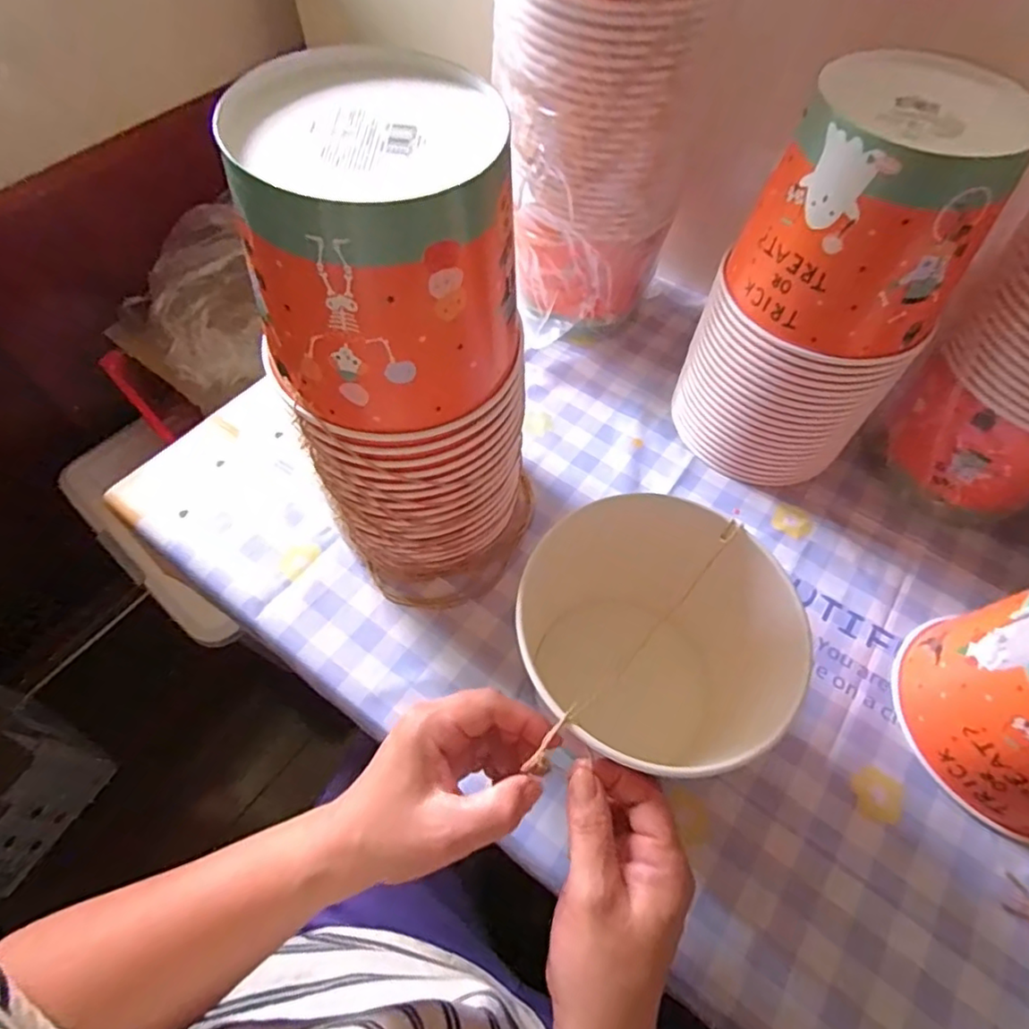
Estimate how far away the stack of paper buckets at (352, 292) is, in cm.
40.1
